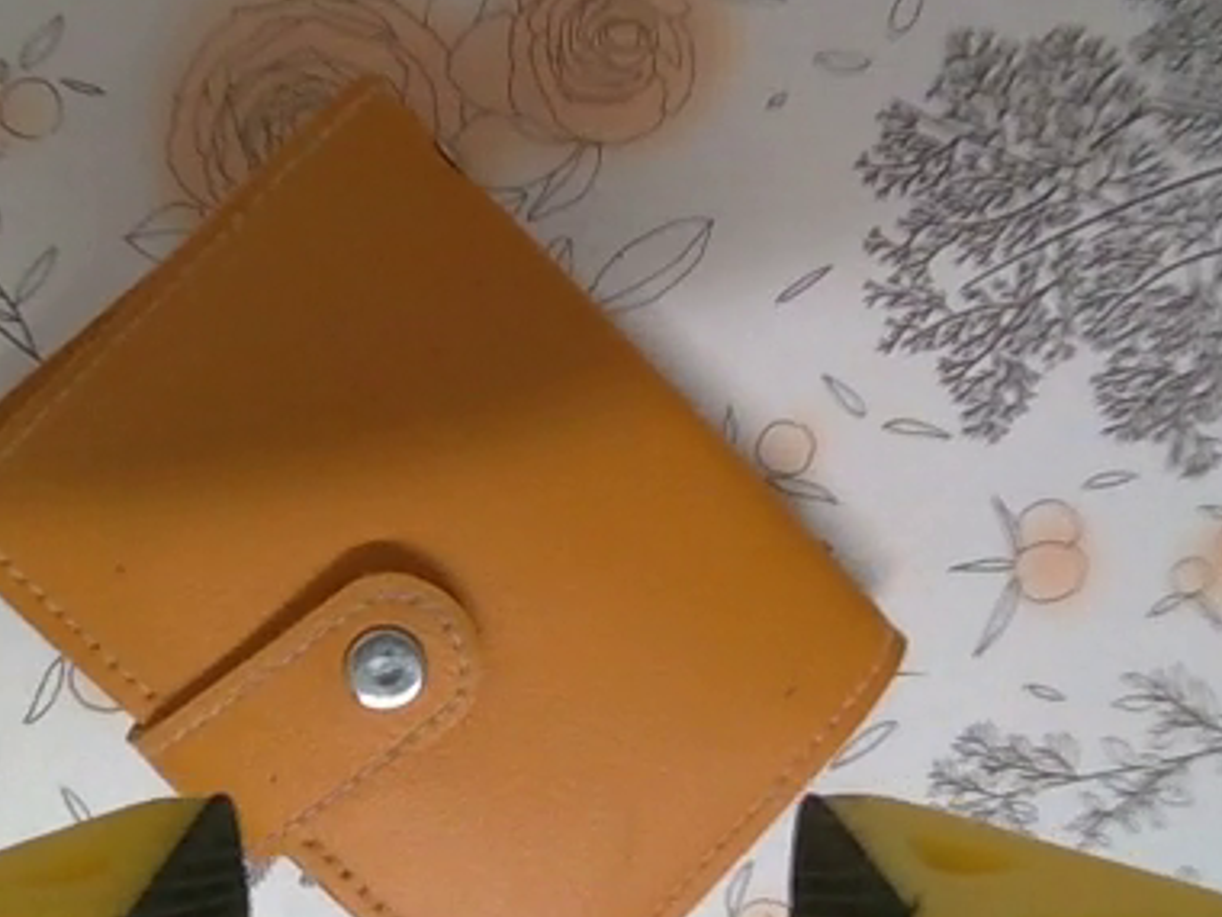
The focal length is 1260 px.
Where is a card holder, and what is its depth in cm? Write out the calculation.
Pixel: (416, 577)
Edges: (133, 289), (716, 884)
Apparent span = √((716 − 133)² + (884 − 289)²) = 833 px
Physical span ≈ 10.4 cm
Depth = focal length × physical span / apparent span = 1260 × 10.4 / 833 = 15.7 cm
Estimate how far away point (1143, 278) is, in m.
0.184
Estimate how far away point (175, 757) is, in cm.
15.0
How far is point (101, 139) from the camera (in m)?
0.167
